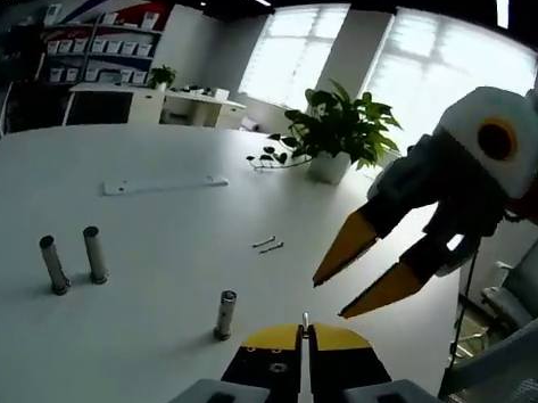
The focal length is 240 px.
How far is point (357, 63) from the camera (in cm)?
234.9
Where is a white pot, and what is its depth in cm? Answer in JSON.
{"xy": [328, 169], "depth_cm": 83.2}
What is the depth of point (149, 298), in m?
0.218
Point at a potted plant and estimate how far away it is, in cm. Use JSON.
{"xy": [338, 133], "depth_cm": 75.6}
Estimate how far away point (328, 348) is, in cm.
8.4
